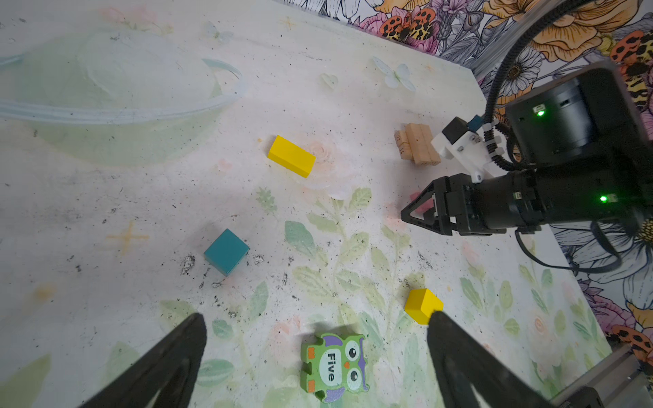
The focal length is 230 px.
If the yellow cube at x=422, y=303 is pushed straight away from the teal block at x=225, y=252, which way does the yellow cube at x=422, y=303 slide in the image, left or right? right
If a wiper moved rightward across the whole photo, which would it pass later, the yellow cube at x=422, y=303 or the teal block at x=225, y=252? the yellow cube
